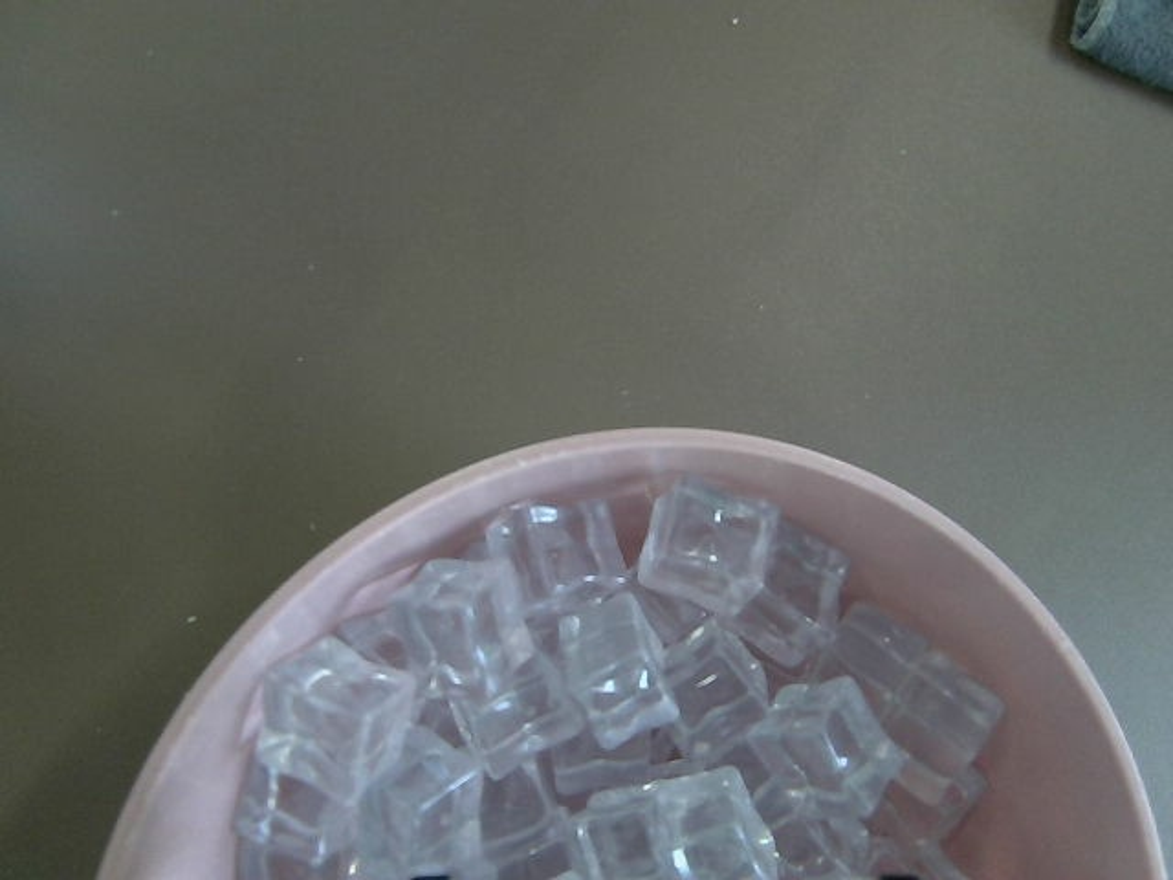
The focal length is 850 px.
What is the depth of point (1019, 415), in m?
0.287
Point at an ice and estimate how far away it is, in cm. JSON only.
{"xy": [706, 549], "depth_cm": 18.7}
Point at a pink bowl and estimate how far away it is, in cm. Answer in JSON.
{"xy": [1065, 814], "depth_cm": 18.3}
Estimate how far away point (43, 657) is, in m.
0.225
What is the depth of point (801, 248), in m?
0.279
